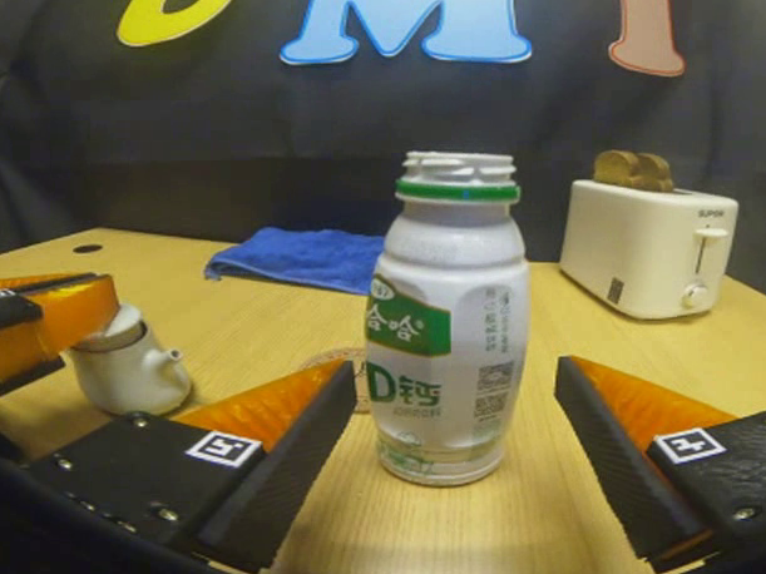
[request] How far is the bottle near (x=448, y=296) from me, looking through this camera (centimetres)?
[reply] It's about 12.5 centimeters away.
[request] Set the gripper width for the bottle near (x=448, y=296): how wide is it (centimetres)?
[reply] Around 5.5 centimeters across.
